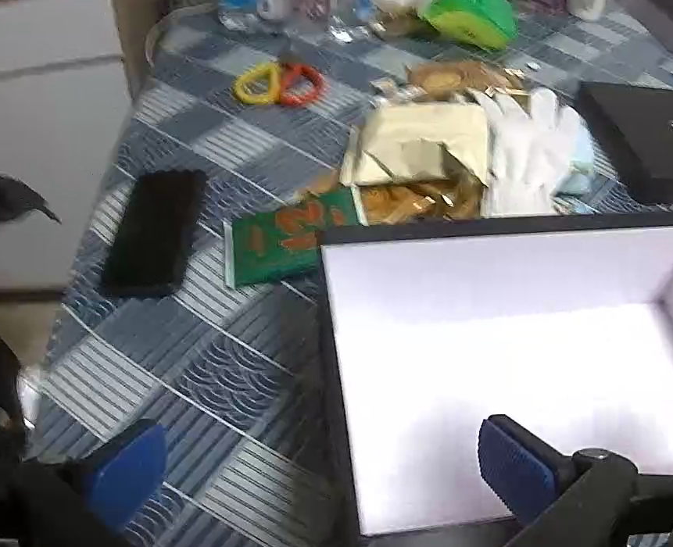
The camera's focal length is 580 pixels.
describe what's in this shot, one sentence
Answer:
A gripper with blue pads is over a table with a blue and white patterned cover, near an open box with a white interior, with a black phone, packets, a white glove and scissors around it.
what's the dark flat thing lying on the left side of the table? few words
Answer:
a black phone
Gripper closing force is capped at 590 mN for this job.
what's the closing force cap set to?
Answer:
590 mN
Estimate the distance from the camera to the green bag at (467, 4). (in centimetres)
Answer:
~73.3 cm
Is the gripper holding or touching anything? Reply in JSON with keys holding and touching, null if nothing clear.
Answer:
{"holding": null, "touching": null}
